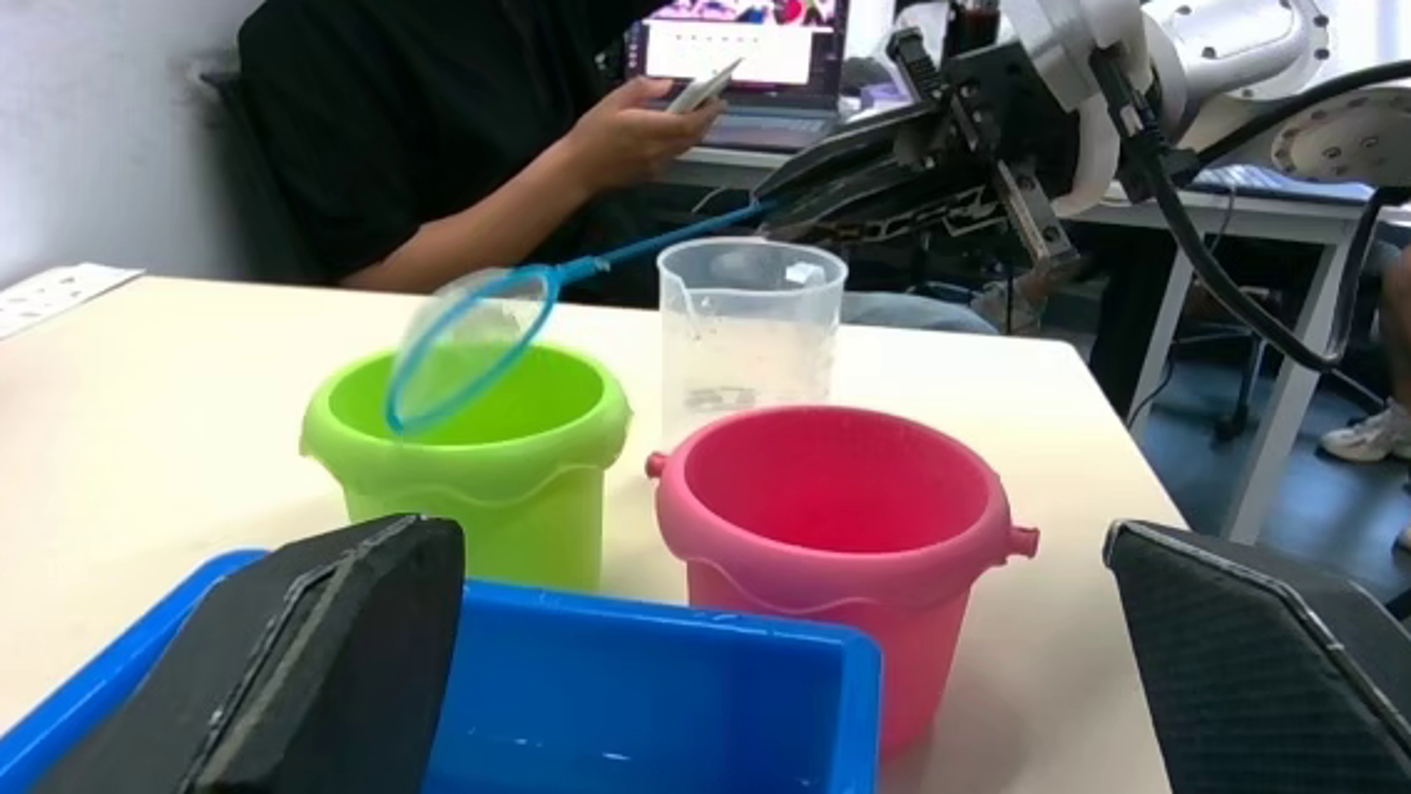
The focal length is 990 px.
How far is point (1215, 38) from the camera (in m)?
0.309
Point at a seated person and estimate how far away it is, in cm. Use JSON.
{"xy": [526, 98], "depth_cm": 95.2}
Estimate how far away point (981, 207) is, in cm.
31.2
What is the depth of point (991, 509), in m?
0.291
